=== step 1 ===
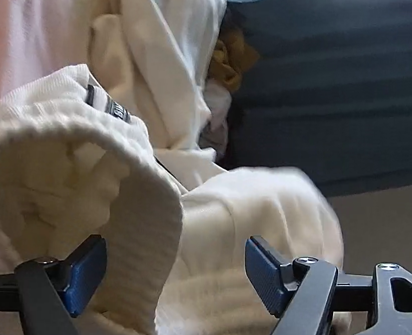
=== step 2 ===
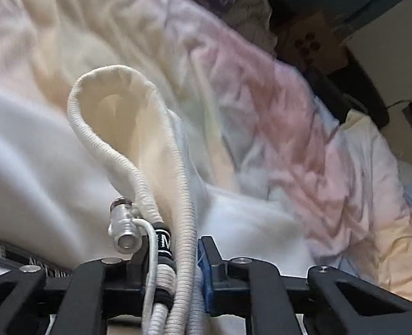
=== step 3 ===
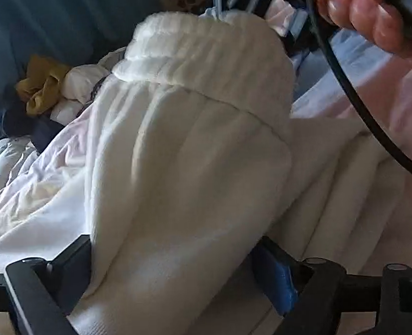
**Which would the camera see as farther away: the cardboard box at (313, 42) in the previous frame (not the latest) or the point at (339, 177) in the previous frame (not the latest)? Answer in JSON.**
{"answer": "cardboard box at (313, 42) in the previous frame (not the latest)"}

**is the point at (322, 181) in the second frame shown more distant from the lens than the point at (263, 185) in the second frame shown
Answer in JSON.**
{"answer": true}

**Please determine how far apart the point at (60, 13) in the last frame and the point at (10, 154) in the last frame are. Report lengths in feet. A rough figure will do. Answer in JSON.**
{"answer_ft": 3}

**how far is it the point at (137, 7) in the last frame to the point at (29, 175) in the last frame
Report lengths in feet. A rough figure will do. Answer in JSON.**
{"answer_ft": 5}

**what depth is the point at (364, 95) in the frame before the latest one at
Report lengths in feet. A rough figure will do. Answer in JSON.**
{"answer_ft": 6}

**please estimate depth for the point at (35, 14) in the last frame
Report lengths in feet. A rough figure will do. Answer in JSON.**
{"answer_ft": 5}

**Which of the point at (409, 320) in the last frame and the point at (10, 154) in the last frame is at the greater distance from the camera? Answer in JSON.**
{"answer": "point at (10, 154) in the last frame"}

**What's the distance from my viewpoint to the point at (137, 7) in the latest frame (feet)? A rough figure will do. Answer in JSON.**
{"answer_ft": 6}

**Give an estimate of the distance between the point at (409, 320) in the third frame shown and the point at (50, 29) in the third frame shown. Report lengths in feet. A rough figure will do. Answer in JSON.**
{"answer_ft": 6}

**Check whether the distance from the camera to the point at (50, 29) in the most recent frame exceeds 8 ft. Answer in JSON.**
{"answer": false}

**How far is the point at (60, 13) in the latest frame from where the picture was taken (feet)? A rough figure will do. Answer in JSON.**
{"answer_ft": 5}

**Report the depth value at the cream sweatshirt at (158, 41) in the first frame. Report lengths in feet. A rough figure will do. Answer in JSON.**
{"answer_ft": 1}

